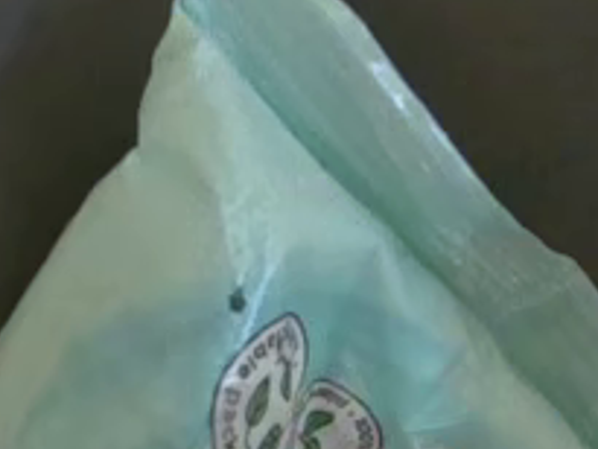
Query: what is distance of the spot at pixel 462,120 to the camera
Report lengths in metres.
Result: ~0.093 metres
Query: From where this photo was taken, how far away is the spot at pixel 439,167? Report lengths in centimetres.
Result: ~8.5 centimetres
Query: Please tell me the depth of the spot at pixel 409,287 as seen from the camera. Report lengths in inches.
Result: ~3.3 inches
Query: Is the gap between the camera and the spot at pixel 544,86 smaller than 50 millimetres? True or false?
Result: False
